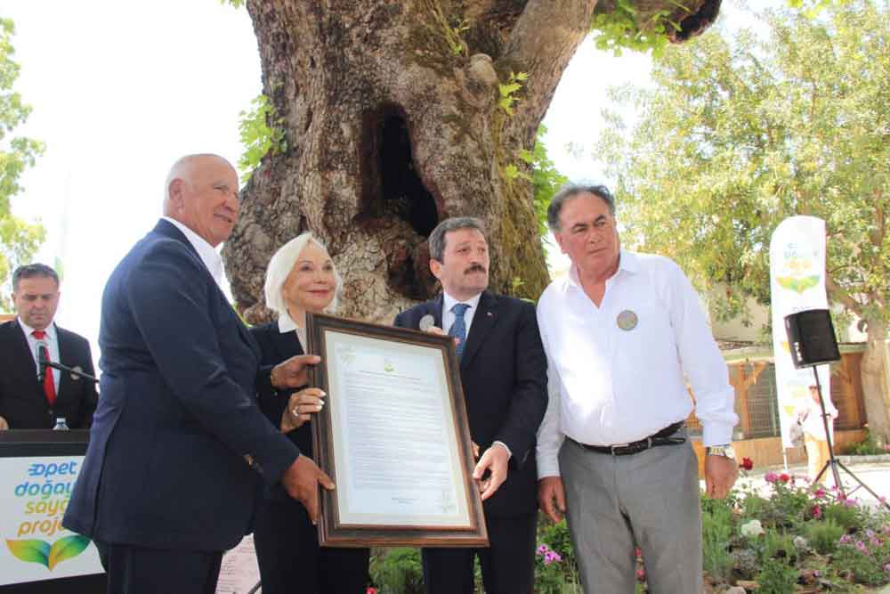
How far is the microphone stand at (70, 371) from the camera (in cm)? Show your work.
Opposite edges: (40, 361), (99, 380)
Real size across the line of sight ≈ 31.1 cm
Size in the image = sqrt((99 - 40)^2 + (380 - 361)^2) = 62 px
Focal length ≈ 750 px
Distance from the camera = focal length * real size / size in the image = 750 * 31.1 / 62 = 376.2 cm
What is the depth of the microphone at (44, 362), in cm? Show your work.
Opposite edges: (38, 339), (48, 387)
Real size across the line of sight ≈ 31.9 cm
Size in the image = sqrt((48 - 38)^2 + (387 - 339)^2) = 49 px
Distance from the camera = focal length * real size / size in the image = 750 * 31.9 / 49 = 488.3 cm
